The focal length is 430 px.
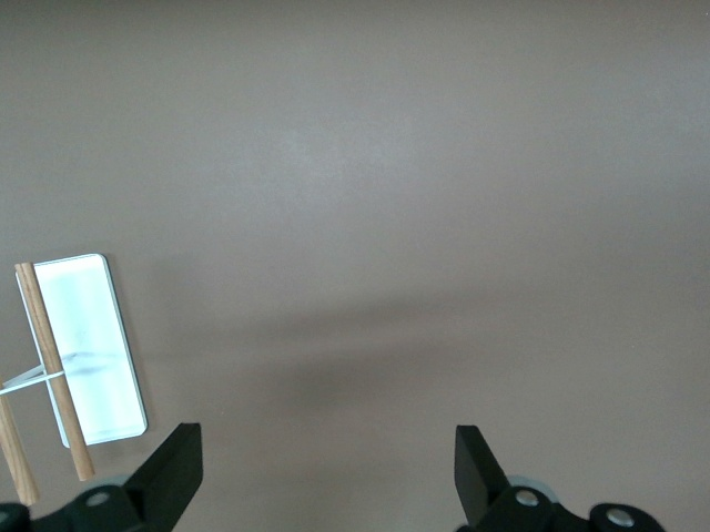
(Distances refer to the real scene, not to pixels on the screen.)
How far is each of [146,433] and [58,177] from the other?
0.34 meters

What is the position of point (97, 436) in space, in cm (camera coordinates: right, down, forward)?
(-33.9, 21.5, 55.2)

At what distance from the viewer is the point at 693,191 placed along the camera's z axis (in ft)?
1.82

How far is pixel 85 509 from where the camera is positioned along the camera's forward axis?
9.9 cm

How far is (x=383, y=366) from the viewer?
0.56m

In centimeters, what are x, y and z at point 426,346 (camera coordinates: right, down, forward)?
(8.9, 9.9, 56.2)

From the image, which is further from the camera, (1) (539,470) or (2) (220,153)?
(1) (539,470)

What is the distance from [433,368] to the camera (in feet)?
1.86

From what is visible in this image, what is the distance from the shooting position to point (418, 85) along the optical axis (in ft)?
1.71

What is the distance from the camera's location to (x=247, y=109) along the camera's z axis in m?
0.52

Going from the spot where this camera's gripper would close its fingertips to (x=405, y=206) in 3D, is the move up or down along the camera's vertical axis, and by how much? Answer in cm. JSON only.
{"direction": "up", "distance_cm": 14.3}

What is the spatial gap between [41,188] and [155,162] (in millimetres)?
142

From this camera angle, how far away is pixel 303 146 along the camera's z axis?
0.53 metres

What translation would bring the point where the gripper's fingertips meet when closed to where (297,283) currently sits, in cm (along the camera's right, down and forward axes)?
(-6.7, -4.7, 38.0)

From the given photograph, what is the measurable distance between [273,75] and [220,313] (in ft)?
0.98

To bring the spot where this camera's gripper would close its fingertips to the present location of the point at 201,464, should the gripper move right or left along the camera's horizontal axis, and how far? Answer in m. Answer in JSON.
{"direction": "left", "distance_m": 0.045}

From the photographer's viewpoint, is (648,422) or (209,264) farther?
(648,422)

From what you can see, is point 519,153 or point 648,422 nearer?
point 519,153

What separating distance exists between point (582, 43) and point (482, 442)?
566 millimetres

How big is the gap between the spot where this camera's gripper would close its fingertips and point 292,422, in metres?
0.43

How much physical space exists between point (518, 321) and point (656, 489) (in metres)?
0.32

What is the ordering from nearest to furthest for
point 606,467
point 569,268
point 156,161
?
point 156,161
point 569,268
point 606,467

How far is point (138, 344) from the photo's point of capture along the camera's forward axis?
21.45 inches

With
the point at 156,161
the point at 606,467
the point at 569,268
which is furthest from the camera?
the point at 606,467

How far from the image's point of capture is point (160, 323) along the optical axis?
0.54 m

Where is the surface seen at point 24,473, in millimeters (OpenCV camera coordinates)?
(-334, 203, 427)

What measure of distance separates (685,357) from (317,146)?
1.859 feet
